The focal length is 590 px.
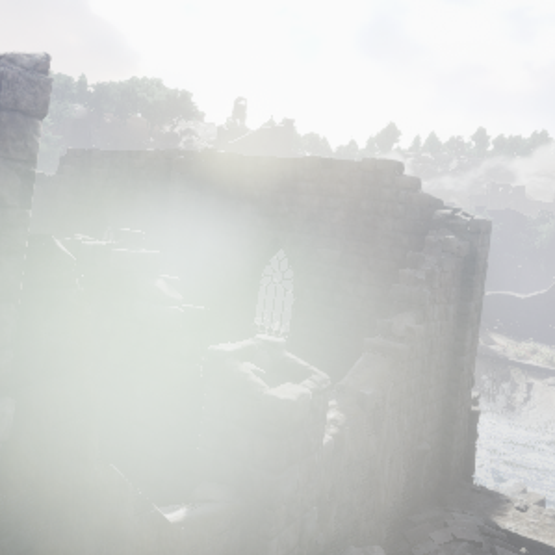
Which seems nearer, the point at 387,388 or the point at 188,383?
the point at 188,383

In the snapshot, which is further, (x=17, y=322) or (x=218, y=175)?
(x=218, y=175)

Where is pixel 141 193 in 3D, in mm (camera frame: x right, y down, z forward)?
(-5422, -3372, 22812)

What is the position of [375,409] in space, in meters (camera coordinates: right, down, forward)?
(1.87, 2.51, 12.66)

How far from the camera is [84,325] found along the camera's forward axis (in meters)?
5.48

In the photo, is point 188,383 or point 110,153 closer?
point 188,383

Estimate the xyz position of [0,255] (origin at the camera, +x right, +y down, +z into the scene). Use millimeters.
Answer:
(-2094, -177, 4304)

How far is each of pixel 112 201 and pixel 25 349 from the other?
770 inches

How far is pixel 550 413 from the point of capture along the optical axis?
3757 cm

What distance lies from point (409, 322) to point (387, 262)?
13.3ft

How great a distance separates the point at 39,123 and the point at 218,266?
16.7 m

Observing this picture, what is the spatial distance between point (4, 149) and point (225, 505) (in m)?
5.75

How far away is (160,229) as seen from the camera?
882 inches

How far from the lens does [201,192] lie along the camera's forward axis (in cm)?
2128

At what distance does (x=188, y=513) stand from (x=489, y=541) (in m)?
9.75

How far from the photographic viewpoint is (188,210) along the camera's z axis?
21.2 m

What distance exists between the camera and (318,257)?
62.3 ft

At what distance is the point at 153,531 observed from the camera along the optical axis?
269 inches

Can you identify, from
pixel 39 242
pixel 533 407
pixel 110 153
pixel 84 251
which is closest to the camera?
pixel 39 242

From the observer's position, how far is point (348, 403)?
12.1 meters

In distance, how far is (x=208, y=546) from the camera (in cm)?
780

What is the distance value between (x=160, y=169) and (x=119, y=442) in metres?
13.9

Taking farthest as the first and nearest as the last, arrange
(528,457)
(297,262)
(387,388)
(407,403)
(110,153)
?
(528,457), (110,153), (297,262), (407,403), (387,388)
